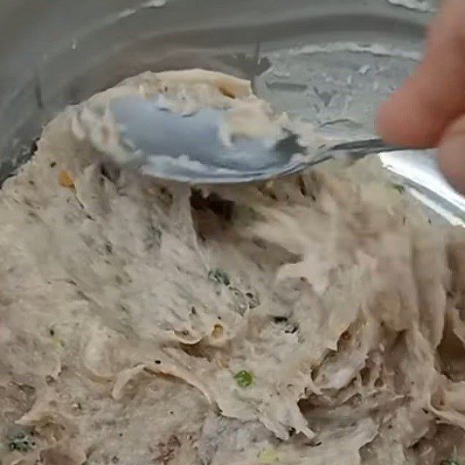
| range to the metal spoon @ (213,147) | 45.3 cm |
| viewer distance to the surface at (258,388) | 46.0 cm |
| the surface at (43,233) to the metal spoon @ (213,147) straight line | 6.9 cm |
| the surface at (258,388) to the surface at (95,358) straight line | 5.3 cm |
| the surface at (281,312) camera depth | 47.4 cm |
